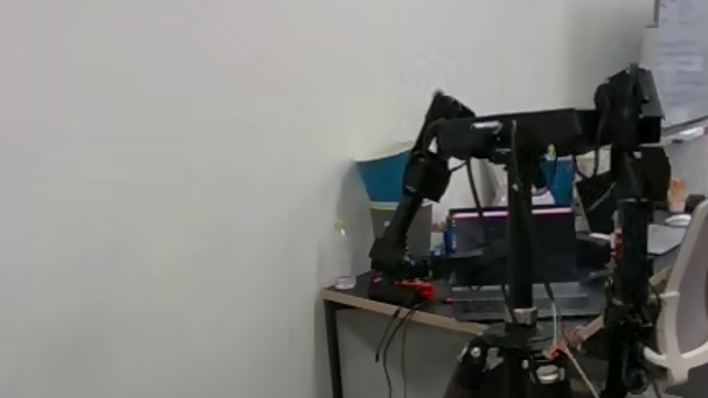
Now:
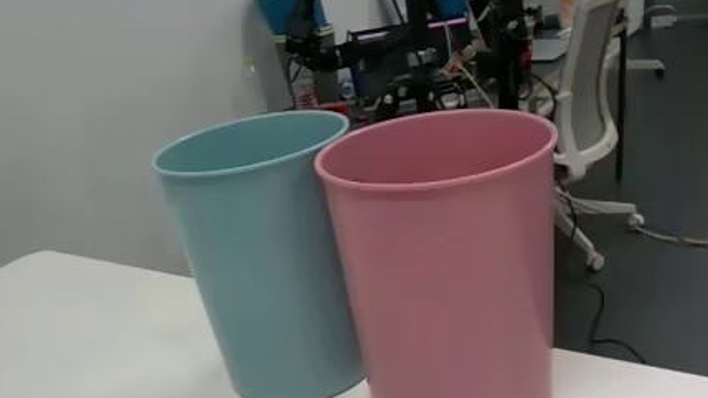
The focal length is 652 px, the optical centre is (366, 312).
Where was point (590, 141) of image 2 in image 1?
[694, 342]
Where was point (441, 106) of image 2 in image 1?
[536, 378]
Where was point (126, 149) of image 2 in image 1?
[199, 308]
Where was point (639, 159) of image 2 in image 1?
out of view
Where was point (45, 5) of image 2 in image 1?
[143, 168]
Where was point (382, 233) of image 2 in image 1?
out of view
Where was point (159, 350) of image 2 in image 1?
out of view
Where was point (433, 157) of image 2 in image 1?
out of view
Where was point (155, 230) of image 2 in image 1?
[216, 390]
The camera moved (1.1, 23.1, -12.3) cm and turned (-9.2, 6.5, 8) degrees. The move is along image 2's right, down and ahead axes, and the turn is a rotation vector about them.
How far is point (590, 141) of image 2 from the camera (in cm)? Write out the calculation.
In image 1: (694, 342)
Lens distortion: small
Corrected for the turn = (694, 342) rotated by (9.2, -6.5, -8) degrees = (603, 199)
Shift in y = 199 − 141 = 58 px
Pixels from centre = 199 − 312 = -113 px
Depth = (focal length × move down − pixels from centre × move ahead) / shift = (652 × 23.1 − (-113) × (-12.3)) / 58 = (15061.2 − 1389.9) / 58 = 13671.3 / 58 = 235.7 cm
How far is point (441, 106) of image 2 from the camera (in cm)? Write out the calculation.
In image 1: (536, 378)
Lens distortion: small
Corrected for the turn = (536, 378) rotated by (9.2, -6.5, -8) degrees = (459, 254)
Shift in y = 254 − 106 = 148 px
Pixels from centre = 254 − 312 = -58 px
Depth = (focal length × move down − pixels from centre × move ahead) / shift = (652 × 23.1 − (-58) × (-12.3)) / 148 = (15061.2 − 713.4) / 148 = 14347.8 / 148 = 96.9 cm
